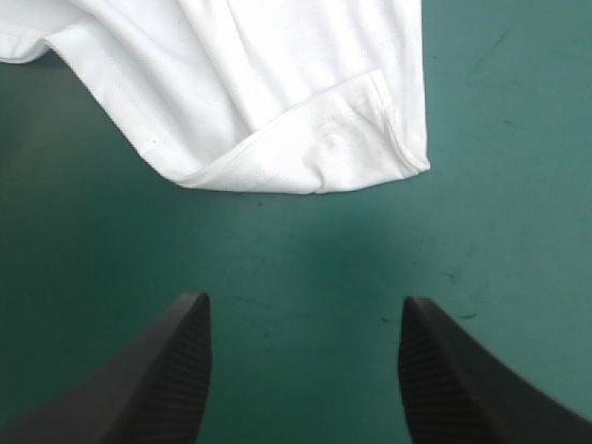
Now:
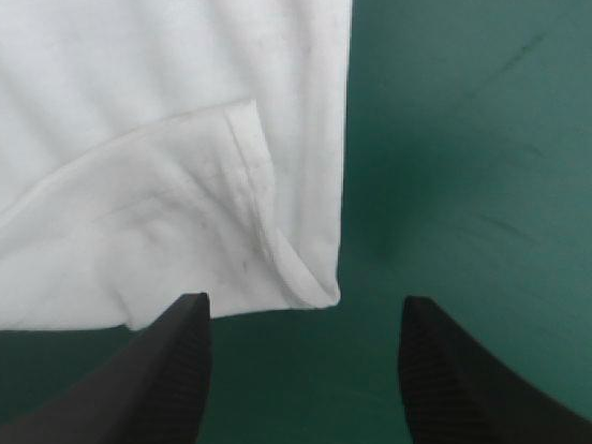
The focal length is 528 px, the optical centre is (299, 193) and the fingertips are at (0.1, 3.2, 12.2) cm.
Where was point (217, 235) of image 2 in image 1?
[364, 139]
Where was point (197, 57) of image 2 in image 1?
[352, 54]
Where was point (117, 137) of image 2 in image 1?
[315, 94]
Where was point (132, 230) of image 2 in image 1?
[321, 139]
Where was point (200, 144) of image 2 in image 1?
[356, 88]
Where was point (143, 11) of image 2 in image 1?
[327, 37]
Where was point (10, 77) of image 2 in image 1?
[268, 69]
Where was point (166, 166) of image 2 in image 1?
[339, 103]
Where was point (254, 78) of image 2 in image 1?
[379, 60]
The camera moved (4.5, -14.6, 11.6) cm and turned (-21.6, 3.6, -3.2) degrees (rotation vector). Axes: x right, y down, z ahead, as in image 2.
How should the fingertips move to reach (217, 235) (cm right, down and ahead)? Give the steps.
Match in image 1: (364, 139)
Lens distortion: small
Corrected for the turn = (364, 139) rotated by (21.6, -3.6, 3.2) degrees = (345, -77)
Shift in y = -77 - 235 = -312 px
Pixels from centre = -77 - 193 = -270 px
Depth = (focal length * move down - pixels from centre * move ahead) / shift = (528 * (-14.6) - (-270) * 11.6) / (-312) = (-7708.8 - (-3132)) / (-312) = -4576.8 / (-312) = 14.7 cm
Right of the camera = (x - centre x) * depth / focal length = (217 - 299) * 14.7 / 528 = -2.3 cm
Down from the camera = (y - centre y) * depth / focal length = (235 - 193) * 14.7 / 528 = 1.2 cm
From the fingertips = (right, down, depth) - fingertips = (-2.3, 1.2, 14.7) - (0.1, 3.2, 12.2) = (-2.4, -2.0, 2.5) cm
Would the fingertips close on that exact spot? no
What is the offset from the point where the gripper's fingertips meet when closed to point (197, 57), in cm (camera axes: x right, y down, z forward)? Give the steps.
Match in image 1: (352, 54)
Lens distortion: small
Corrected for the turn = (352, 54) rotated by (21.6, -3.6, 3.2) degrees = (341, -191)
Shift in y = -191 - 57 = -248 px
Pixels from centre = -191 - 193 = -384 px
Depth = (focal length * move down - pixels from centre * move ahead) / shift = (528 * (-14.6) - (-384) * 11.6) / (-248) = (-7708.8 - (-4454.4)) / (-248) = -3254.4 / (-248) = 13.1 cm
Right of the camera = (x - centre x) * depth / focal length = (197 - 299) * 13.1 / 528 = -2.5 cm
Down from the camera = (y - centre y) * depth / focal length = (57 - 193) * 13.1 / 528 = -3.4 cm
From the fingertips = (right, down, depth) - fingertips = (-2.5, -3.4, 13.1) - (0.1, 3.2, 12.2) = (-2.6, -6.6, 0.9) cm
Would the fingertips close on that exact spot? no
